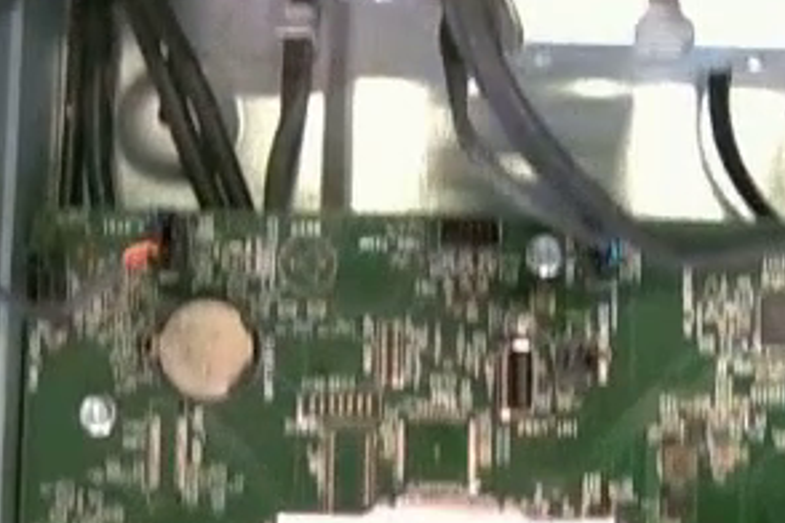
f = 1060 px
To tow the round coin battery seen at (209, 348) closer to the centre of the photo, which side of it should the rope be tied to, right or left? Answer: right
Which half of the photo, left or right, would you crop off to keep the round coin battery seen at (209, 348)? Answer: right
